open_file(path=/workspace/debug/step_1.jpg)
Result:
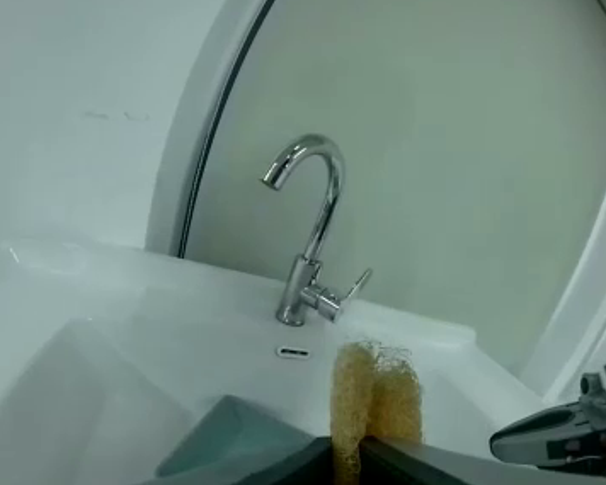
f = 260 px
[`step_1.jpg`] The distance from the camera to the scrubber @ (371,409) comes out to 3.6 inches.
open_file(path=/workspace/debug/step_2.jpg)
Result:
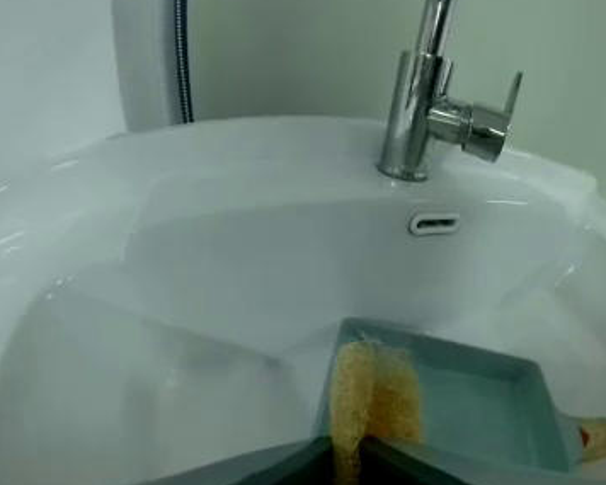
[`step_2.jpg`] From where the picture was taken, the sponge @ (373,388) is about 3.8 inches away.
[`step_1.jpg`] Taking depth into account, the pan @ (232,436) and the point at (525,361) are 58.3 inches apart.
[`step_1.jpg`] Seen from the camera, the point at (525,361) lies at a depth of 37.6 inches.
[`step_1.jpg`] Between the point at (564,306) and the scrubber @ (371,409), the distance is 62.3 inches.
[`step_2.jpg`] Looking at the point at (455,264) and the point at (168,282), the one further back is the point at (455,264).
